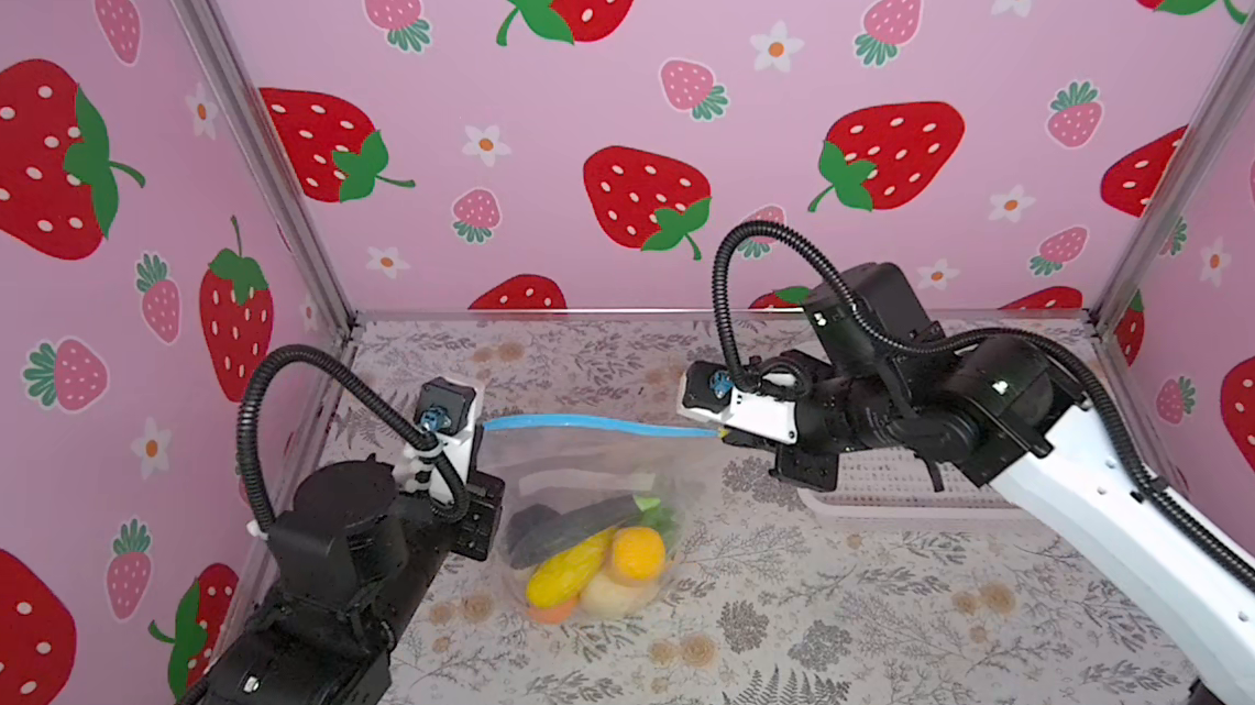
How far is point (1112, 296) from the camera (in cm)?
123.8
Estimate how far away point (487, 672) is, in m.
0.89
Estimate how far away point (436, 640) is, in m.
0.92
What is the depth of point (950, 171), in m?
1.08
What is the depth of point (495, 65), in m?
0.96
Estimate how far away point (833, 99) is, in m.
1.00
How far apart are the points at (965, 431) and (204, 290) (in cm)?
86.4
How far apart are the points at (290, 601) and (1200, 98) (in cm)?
113.7
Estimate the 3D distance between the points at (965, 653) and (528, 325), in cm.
76.2
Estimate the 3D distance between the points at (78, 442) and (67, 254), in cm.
17.1
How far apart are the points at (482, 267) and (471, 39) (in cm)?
35.0
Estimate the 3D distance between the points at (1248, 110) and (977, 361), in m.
0.77
